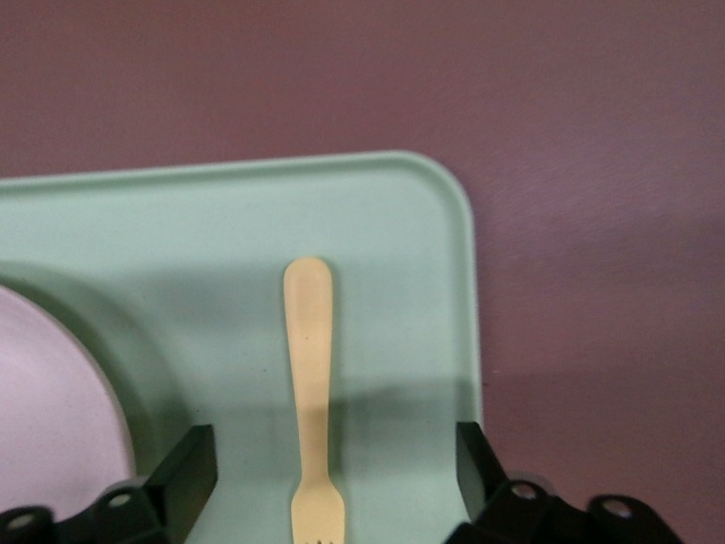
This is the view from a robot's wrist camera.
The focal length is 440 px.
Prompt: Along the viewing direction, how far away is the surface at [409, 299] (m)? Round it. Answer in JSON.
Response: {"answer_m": 0.20}

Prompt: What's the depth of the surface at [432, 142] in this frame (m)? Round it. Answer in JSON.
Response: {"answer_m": 0.20}

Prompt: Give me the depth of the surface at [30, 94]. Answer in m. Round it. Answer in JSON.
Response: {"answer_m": 0.21}

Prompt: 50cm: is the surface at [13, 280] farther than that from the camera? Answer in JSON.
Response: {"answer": false}

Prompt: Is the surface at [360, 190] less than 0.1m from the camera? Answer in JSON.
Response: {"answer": false}

